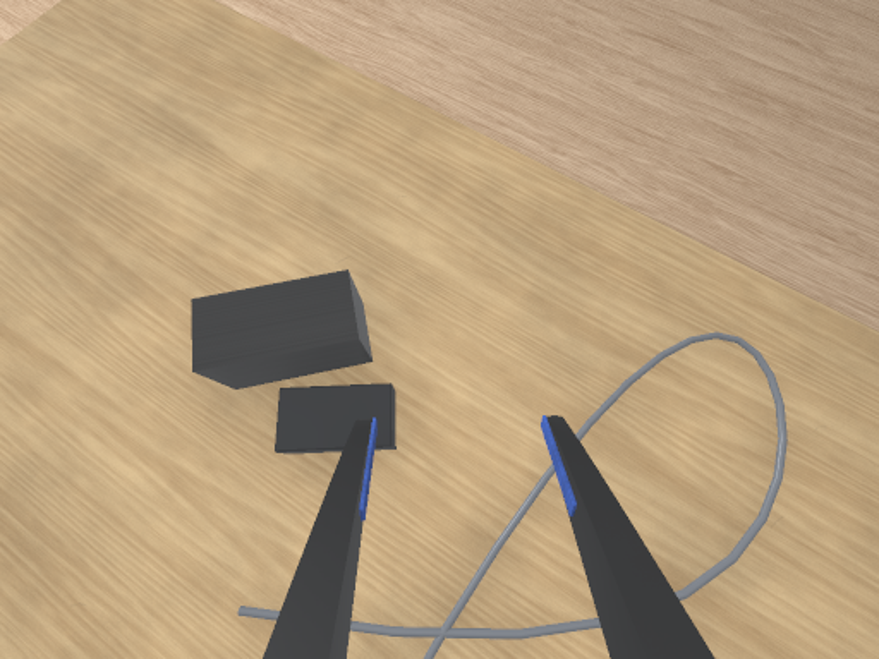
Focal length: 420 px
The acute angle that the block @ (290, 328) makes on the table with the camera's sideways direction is 12°.
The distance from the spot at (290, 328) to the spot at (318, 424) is 4.3cm.
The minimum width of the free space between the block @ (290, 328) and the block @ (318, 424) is 0.9cm.
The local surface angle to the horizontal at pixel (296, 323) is 0°.
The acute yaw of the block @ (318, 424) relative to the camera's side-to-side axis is 2°.
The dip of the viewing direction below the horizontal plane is 71°.
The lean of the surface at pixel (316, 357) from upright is 0°.
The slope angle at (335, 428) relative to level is 0°.
